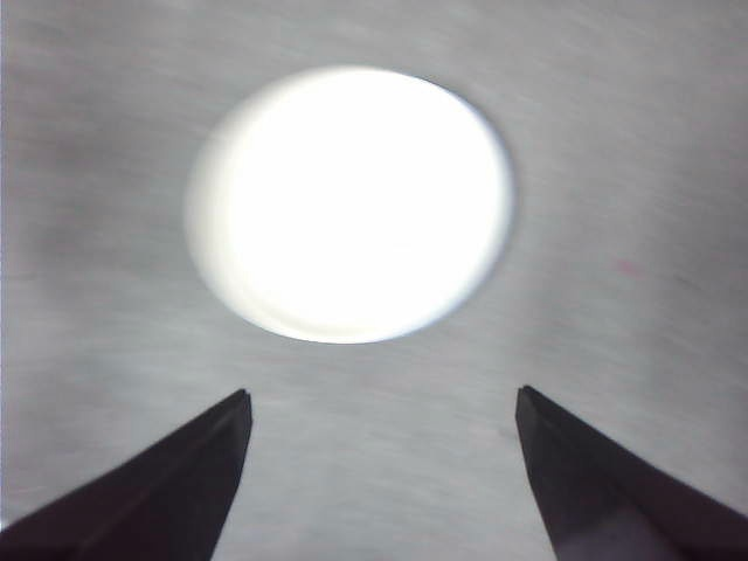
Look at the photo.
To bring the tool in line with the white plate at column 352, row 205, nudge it left.
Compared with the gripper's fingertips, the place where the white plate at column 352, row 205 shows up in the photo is higher.
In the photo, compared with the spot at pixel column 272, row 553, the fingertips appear higher.
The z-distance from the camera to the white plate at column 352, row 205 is 0.385 metres.
